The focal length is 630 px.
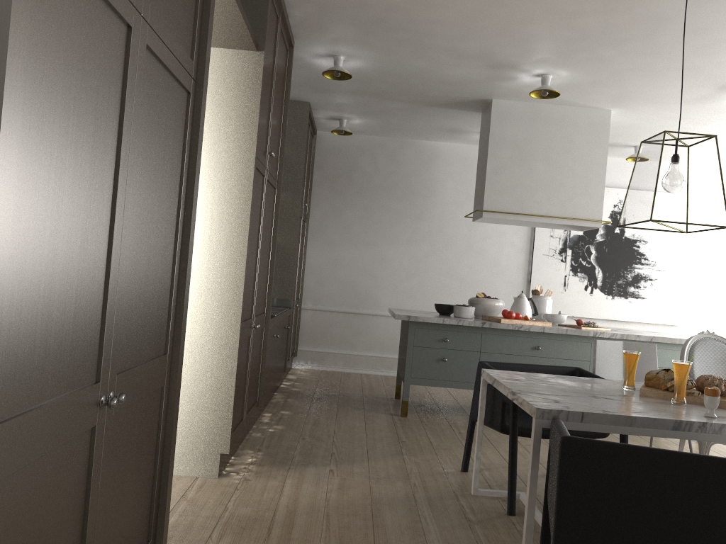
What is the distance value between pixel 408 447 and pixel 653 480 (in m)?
2.16

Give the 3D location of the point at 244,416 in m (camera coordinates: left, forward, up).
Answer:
(0.63, 3.34, -0.77)

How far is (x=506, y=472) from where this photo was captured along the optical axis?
130 inches

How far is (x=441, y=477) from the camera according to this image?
3.12m

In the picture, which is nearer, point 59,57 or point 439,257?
point 59,57

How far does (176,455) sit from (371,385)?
2.92 metres

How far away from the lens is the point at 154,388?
1694 mm

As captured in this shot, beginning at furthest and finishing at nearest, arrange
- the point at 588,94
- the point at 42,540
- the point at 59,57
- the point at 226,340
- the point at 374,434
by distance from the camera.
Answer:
the point at 588,94, the point at 374,434, the point at 226,340, the point at 42,540, the point at 59,57

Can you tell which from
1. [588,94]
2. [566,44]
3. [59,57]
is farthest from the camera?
[588,94]

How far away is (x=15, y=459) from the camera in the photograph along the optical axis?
3.27 ft

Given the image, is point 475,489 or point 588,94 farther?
point 588,94

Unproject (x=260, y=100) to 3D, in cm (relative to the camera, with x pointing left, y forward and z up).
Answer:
(46, 284, 77)

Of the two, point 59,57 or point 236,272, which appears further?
point 236,272

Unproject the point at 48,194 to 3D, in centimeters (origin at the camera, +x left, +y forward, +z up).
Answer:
(52, 105, 13)

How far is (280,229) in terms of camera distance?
5221 mm

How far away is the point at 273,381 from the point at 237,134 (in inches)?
83.8

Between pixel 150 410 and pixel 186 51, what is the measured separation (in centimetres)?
100

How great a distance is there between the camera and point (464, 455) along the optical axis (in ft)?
10.6

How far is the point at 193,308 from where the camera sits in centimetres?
283

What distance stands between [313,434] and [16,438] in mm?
2838

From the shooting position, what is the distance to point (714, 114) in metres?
4.62

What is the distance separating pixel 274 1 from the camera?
10.2ft

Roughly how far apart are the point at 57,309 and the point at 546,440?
360 centimetres
